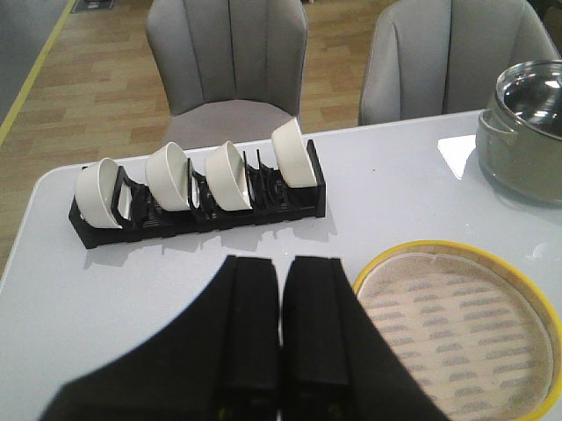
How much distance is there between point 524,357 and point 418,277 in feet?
0.443

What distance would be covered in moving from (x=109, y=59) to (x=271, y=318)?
10.689 feet

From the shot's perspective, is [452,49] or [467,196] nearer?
[467,196]

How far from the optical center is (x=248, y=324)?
3.35 inches

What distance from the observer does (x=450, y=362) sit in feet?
1.510

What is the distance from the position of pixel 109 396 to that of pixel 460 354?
481 millimetres

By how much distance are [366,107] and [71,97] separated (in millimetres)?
2279

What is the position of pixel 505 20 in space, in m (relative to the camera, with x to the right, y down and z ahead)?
(0.505, -0.386, 0.980)

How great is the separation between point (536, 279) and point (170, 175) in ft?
1.856

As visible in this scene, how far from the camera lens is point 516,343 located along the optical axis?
1.546ft

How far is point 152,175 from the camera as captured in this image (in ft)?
2.216

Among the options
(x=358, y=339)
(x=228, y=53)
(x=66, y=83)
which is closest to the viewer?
(x=358, y=339)

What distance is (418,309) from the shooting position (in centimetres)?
50.6

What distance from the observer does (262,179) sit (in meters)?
0.774

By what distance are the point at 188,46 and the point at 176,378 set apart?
1.436 meters

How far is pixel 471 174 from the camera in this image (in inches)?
31.32

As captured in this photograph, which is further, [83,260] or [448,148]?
[448,148]

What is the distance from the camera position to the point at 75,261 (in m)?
0.697

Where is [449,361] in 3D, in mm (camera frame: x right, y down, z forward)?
(178, 181, 461)

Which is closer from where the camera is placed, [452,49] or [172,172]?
[172,172]

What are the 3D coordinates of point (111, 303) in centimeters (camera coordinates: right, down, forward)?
(-25.1, 16.5, 64.1)

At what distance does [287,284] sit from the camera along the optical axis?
0.353 ft

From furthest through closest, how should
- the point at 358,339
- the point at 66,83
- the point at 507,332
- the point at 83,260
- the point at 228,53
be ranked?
the point at 66,83 > the point at 228,53 > the point at 83,260 > the point at 507,332 > the point at 358,339
